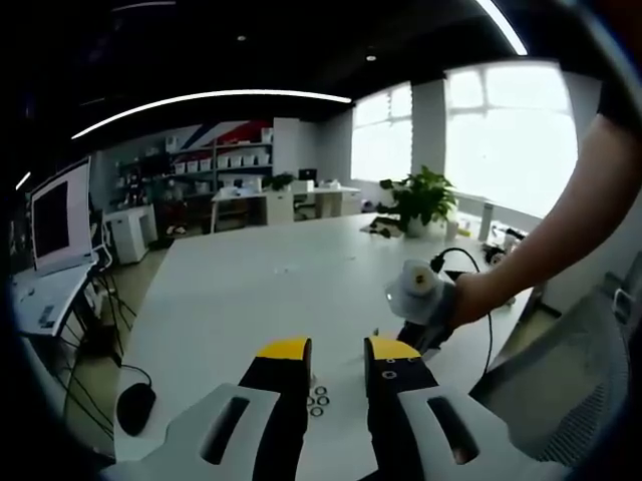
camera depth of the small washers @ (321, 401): 0.257 metres
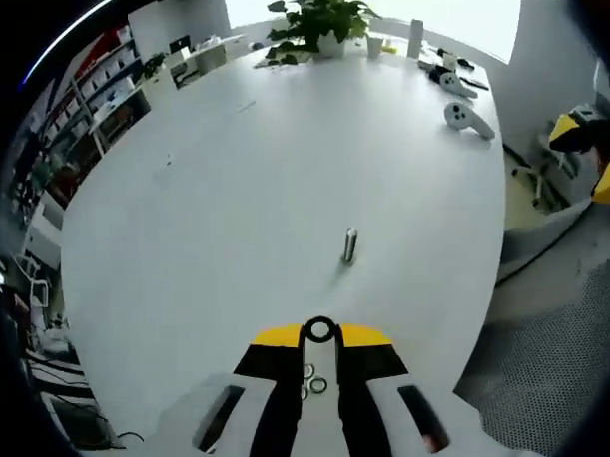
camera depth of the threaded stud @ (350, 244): 0.187 metres
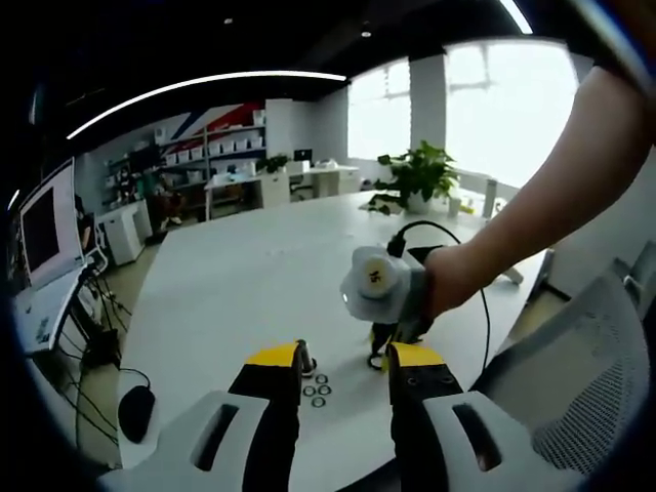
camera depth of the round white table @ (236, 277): 0.529 metres
